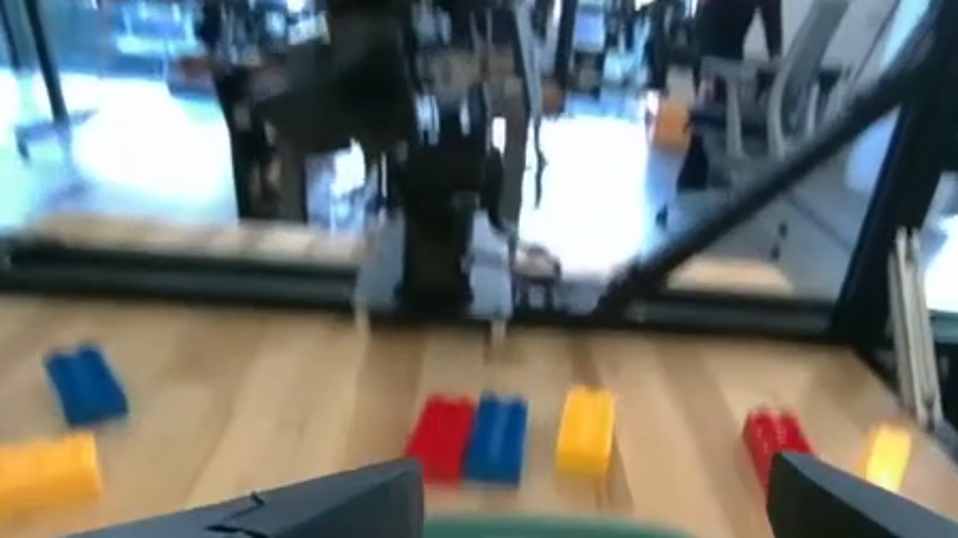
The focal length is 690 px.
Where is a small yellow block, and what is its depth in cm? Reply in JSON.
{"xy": [11, 479], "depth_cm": 33.7}
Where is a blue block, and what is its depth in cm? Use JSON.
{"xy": [92, 400], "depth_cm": 40.7}
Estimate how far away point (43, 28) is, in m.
3.603
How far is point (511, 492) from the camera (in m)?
0.397
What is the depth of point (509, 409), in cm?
43.0
